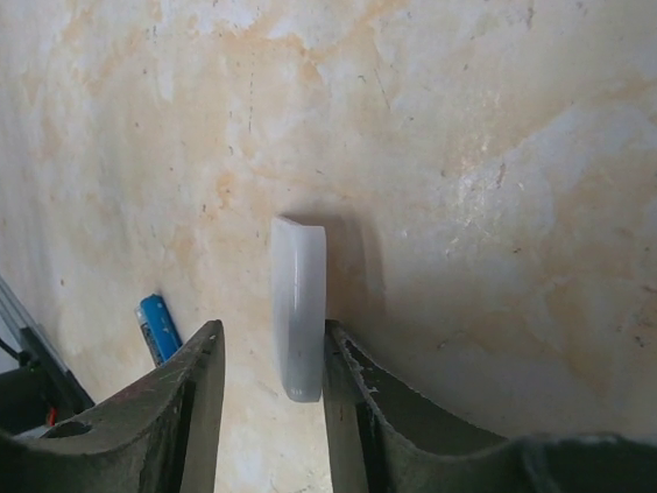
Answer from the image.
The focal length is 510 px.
Let me know the depth of point column 34, row 400. (in centimeters)

45.2 cm

Straight-line distance, point column 598, row 93 to point column 578, row 90 (centimeters)?

0.3 cm

Between point column 432, row 153 and point column 240, row 358, which is further from where the shot was taken?

point column 240, row 358

What's the z-distance of point column 578, row 90 from the camera (centimeters)?

9.1 cm

What's the camera depth reading for point column 548, row 337 (centimeters)?

10.3 cm

